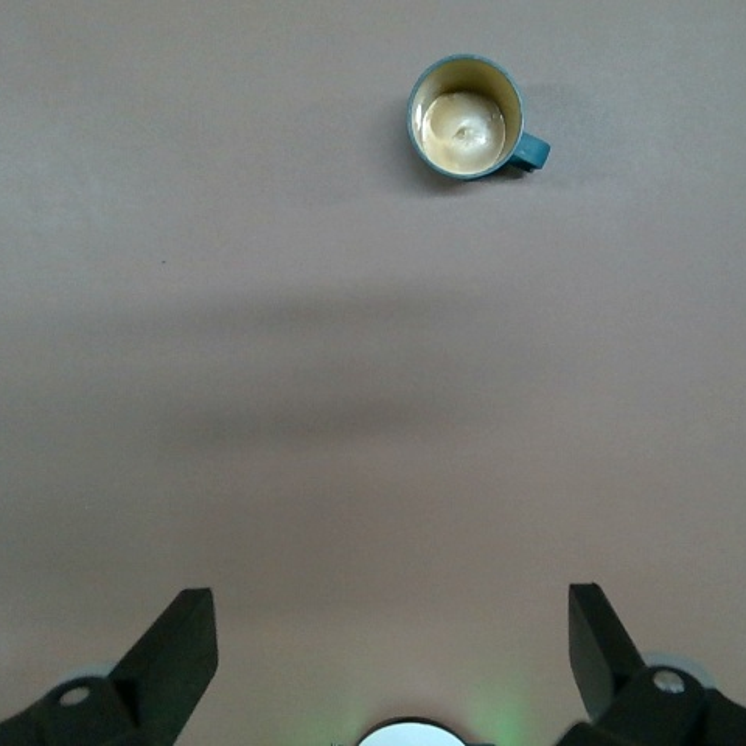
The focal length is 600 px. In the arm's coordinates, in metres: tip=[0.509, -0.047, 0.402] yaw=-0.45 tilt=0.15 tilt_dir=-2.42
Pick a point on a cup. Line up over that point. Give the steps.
Cup: at (467, 108)
Where the gripper would land: (443, 330)
Gap right in the picture ≈ 0.022 m
Gap up in the picture ≈ 0.191 m
Picture right, in the arm's axes = (cos(yaw), sin(yaw)) = (cos(-0.45), sin(-0.45)) = (0.900, -0.435)
Picture up, in the arm's axes = (-sin(yaw), cos(yaw)) = (0.435, 0.900)
Move = gap right × picture right + gap up × picture up = 0.022 × (0.900, -0.435) + 0.191 × (0.435, 0.900) = (0.103, 0.162) m
New position = tip + move = (0.509, -0.047) + (0.103, 0.162) = (0.612, 0.115) m
Length of the move = √(0.103² + 0.162²) = 0.192 m
Lined up to begin with (within 0.02 m)? 0.192 ≥ 0.02, so no
